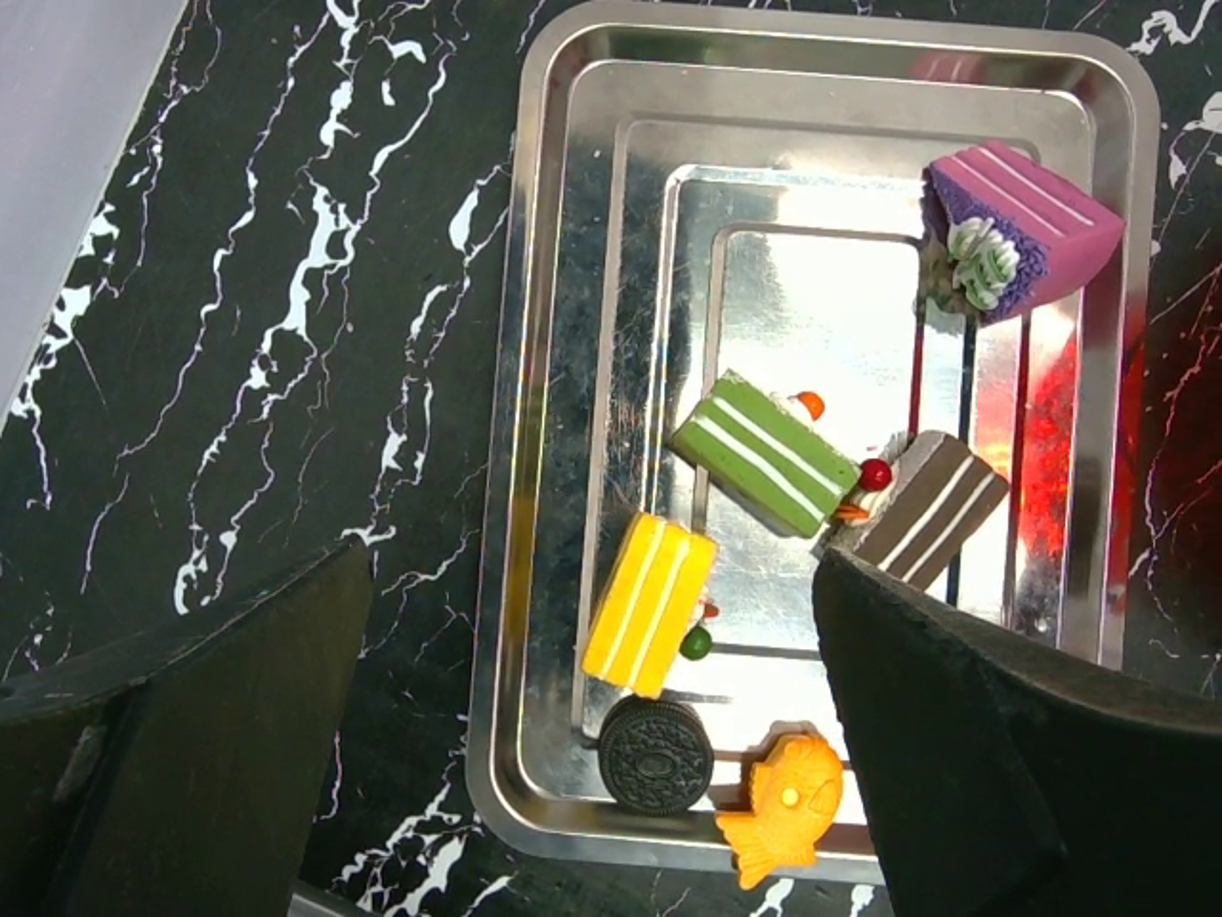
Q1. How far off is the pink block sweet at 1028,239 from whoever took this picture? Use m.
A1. Approximately 0.264 m.

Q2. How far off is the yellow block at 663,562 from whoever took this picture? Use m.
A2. Approximately 0.278 m.

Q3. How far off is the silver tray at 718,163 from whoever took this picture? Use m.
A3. Approximately 0.311 m.

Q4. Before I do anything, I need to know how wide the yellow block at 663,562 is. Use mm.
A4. 33 mm, roughly.

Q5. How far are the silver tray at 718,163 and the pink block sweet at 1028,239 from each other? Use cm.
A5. It comes to 12.2 cm.

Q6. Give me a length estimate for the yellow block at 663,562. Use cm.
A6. 6.3 cm or so.

